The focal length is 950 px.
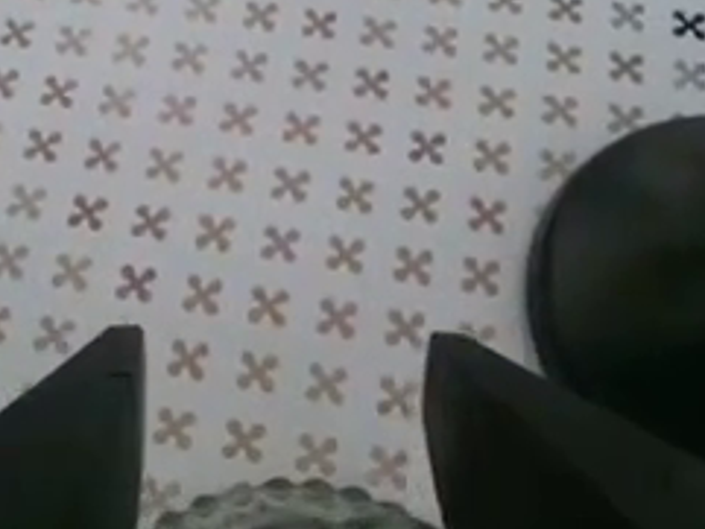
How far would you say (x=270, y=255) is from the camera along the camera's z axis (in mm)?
157

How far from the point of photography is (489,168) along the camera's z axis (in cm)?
16.4

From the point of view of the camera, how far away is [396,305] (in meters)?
0.155

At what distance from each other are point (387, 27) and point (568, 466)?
115 mm

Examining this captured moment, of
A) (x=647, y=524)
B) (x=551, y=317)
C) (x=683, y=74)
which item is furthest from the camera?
(x=683, y=74)

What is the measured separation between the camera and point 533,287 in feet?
0.512

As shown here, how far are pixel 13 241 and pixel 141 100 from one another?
3.4cm

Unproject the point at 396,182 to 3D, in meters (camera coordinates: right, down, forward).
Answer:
(0.007, -0.014, 0.162)

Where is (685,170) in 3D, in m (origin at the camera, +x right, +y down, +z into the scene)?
(0.050, -0.015, 0.154)

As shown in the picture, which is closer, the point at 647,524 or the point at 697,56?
the point at 647,524

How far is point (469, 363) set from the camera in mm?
96

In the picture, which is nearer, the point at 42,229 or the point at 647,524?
the point at 647,524

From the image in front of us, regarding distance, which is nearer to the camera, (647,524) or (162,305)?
(647,524)

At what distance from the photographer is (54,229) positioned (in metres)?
0.157

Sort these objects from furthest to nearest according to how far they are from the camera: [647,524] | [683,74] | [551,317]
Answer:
1. [683,74]
2. [551,317]
3. [647,524]

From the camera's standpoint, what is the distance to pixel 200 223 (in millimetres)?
159

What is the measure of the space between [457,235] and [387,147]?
19 mm

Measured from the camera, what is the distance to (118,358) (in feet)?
0.306

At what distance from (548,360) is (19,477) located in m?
0.100

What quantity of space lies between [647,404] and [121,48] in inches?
4.16

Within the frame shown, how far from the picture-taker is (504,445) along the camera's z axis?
0.278ft

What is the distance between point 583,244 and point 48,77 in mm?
96

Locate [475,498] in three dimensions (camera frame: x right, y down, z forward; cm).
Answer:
(1.1, 2.1, 9.2)
